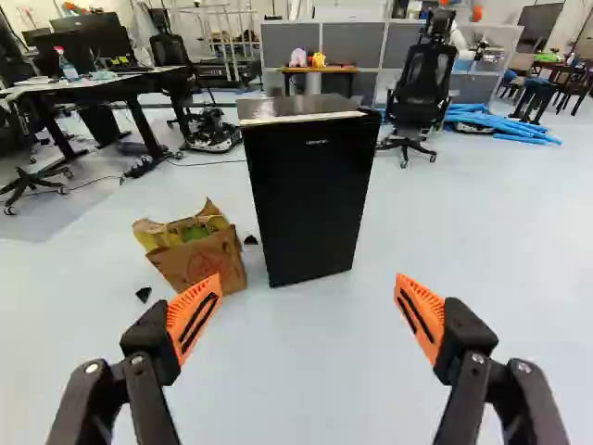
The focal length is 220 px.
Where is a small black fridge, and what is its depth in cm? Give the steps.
Position in the image: (309, 190)
Opposite edges: (252, 194), (370, 177)
Apparent size = √((370 − 252)² + (194 − 177)²) = 119 px
True size ≈ 45.1 cm
Distance from the camera = focal length × true size / apparent size = 220 × 45.1 / 119 = 83.4 cm
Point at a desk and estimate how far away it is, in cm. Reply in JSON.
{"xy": [93, 83], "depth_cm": 142.9}
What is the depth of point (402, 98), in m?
2.077
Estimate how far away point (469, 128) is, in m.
2.930
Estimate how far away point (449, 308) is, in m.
0.127
